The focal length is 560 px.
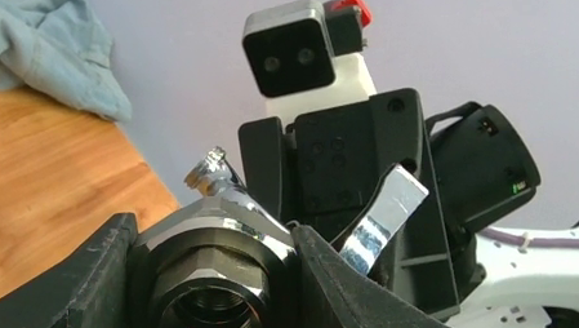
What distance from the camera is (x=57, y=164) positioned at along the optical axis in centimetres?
61.8

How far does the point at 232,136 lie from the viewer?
0.850 meters

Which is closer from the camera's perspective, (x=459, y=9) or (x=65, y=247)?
(x=65, y=247)

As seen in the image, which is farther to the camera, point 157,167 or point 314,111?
point 157,167

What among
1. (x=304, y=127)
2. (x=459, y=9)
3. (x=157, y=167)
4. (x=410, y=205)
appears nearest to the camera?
(x=410, y=205)

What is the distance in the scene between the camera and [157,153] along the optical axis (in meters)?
0.874

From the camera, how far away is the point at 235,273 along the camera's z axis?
115 millimetres

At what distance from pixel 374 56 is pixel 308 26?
0.530 metres

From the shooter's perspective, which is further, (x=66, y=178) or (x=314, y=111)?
(x=66, y=178)

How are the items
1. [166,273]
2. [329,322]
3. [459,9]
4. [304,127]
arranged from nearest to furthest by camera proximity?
[329,322]
[166,273]
[304,127]
[459,9]

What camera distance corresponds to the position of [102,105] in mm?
732

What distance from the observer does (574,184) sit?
79.1 centimetres

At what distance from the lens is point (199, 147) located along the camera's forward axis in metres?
0.861

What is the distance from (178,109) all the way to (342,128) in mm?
614

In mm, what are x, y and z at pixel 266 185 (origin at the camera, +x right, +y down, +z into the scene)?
(-11, 10, 257)

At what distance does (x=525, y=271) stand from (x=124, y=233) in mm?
378

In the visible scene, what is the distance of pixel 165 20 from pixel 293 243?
75.2 cm

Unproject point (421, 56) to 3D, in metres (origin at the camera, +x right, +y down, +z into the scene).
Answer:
(0.174, -0.145, 0.778)

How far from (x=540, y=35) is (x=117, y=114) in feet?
1.860

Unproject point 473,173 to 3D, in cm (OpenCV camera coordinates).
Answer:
(10.2, 0.6, 32.9)

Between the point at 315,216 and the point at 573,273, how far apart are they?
0.941 ft

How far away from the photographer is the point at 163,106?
33.64 inches

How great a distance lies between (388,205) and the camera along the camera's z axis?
219 mm
